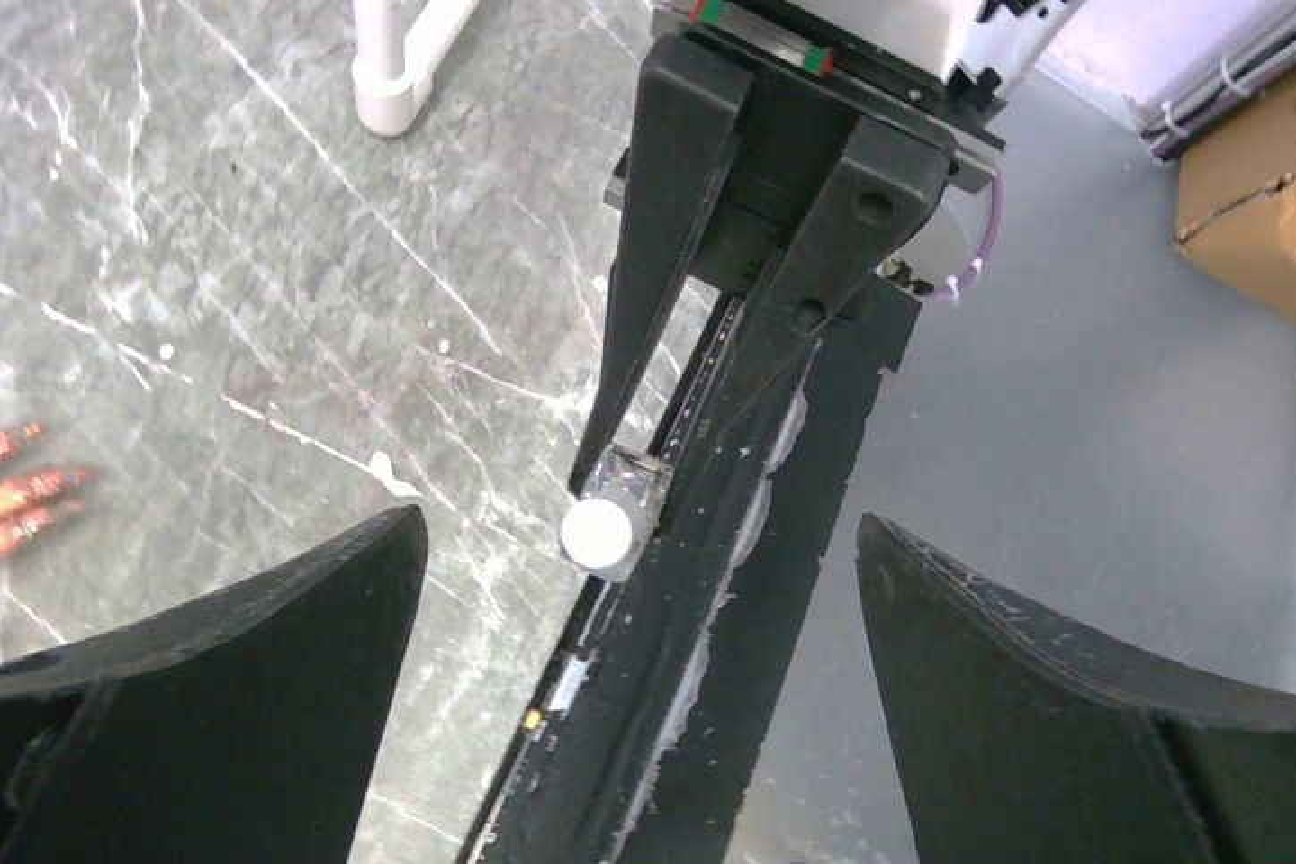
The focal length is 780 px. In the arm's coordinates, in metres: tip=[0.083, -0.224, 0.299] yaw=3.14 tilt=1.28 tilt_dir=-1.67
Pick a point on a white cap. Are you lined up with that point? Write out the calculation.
White cap: at (598, 522)
Where the gripper would land, going straight down: (496, 662)
Error right in the image ≈ 0.004 m
Error up in the image ≈ 0.017 m
Image right, in the arm's axes = (cos(yaw), sin(yaw)) = (cos(3.14), sin(3.14)) = (-1.000, 0.002)
Image up, in the arm's axes = (-sin(yaw), cos(yaw)) = (-0.002, -1.000)
Move = error right · image right + error up · image up = 0.004 · (-1.000, 0.002) + 0.017 · (-0.002, -1.000) = (-0.004, -0.017) m
Goal = tip + move = (0.083, -0.224) + (-0.004, -0.017) = (0.079, -0.241) m
Distance to move = √((-0.004)² + (-0.017)²) = 0.017 m
Lined up (within 0.02 m)? 0.017 < 0.02, so yes
